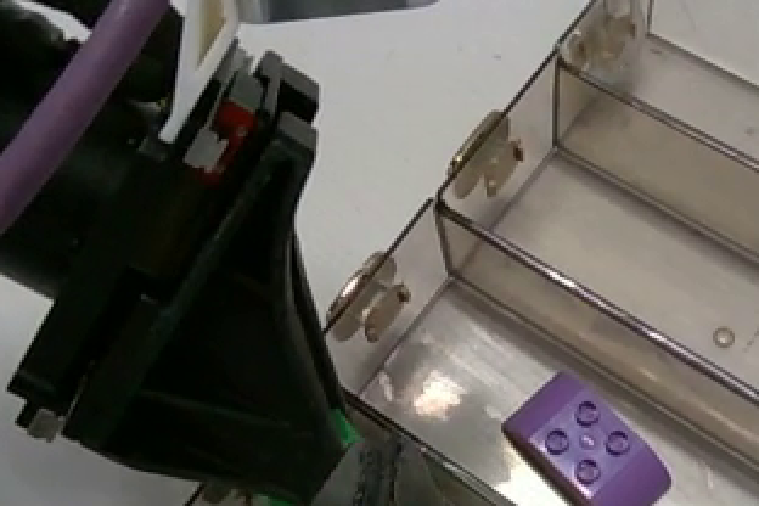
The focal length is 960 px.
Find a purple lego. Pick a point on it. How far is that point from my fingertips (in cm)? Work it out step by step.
Where the fingertips would meet: at (383, 465), depth ≈ 14.9 cm
Purple lego: at (572, 436), depth ≈ 36.3 cm
Forward = object depth - fingertip depth = 36.3 - 14.9 = 21.4 cm
Right of the fingertips ≈ 6.3 cm
Down from the fingertips ≈ 1.3 cm
Straight-line distance = √(forward² + right² + down²) = √(21.4² + 6.3² + 1.3²) = 22.3 cm
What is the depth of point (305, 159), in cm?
21.7
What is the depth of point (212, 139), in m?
0.209
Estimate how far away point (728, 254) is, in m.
0.405
